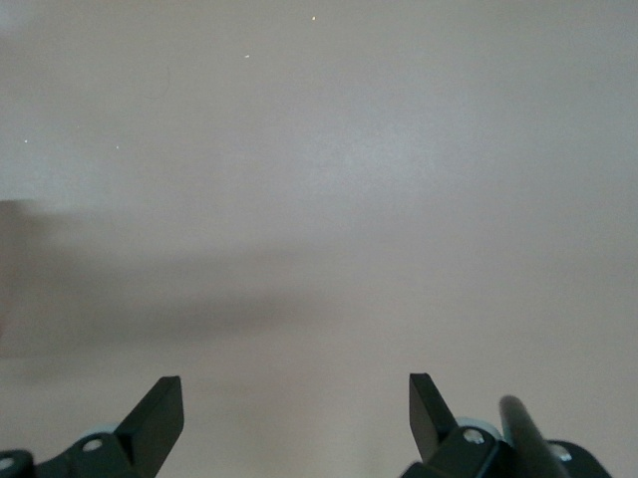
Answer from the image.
pixel <230, 333> vs pixel <493, 431>, which is further away
1. pixel <493, 431>
2. pixel <230, 333>
-> 2
If I'm looking through this camera, how far away is pixel <444, 104>?
1. 12.6 inches
2. 23.1 inches
-> 2
Pixel <556, 41> is less than 16 inches from camera, true?
1. Yes
2. No
-> 2
